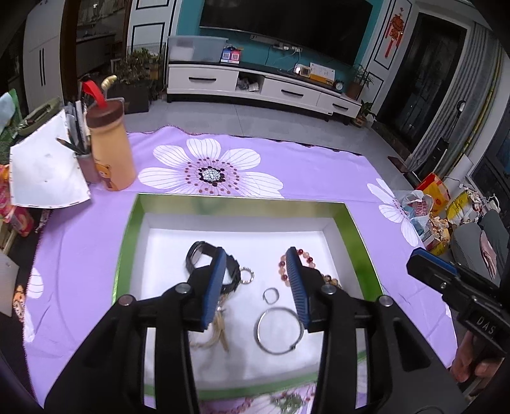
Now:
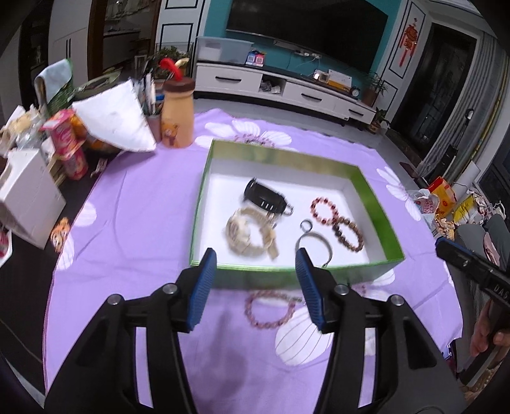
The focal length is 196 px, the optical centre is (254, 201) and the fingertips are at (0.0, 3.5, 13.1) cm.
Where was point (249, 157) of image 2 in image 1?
[194, 209]
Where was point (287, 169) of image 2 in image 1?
[249, 216]
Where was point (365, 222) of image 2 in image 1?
[348, 273]
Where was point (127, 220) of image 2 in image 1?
[68, 296]
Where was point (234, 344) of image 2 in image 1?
out of view
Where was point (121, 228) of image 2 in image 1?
[64, 304]
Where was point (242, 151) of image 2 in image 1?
[183, 204]
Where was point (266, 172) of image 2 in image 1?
[218, 225]
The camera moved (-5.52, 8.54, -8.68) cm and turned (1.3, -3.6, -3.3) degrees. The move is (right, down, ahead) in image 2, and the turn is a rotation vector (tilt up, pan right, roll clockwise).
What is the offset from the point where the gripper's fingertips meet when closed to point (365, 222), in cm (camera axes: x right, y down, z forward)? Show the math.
In image 1: (348, 273)
Lens distortion: too large to triangulate
Depth ≈ 30.9 cm
Right of the camera ≈ 19.7 cm
Down from the camera ≈ 3.7 cm
From the fingertips = (right, down, depth) − fingertips = (19.7, 3.7, 30.9) − (0.0, 3.5, 13.1) = (19.7, 0.2, 17.8) cm
Is that point where the fingertips would close? no
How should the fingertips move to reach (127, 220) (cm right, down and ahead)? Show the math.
In image 1: (68, 296)
Lens distortion: too large to triangulate
Depth ≈ 24.1 cm
Right of the camera ≈ -18.5 cm
Down from the camera ≈ 2.7 cm
From the fingertips = (right, down, depth) − fingertips = (-18.5, 2.7, 24.1) − (0.0, 3.5, 13.1) = (-18.5, -0.8, 11.0) cm
Is that point where the fingertips would close? no
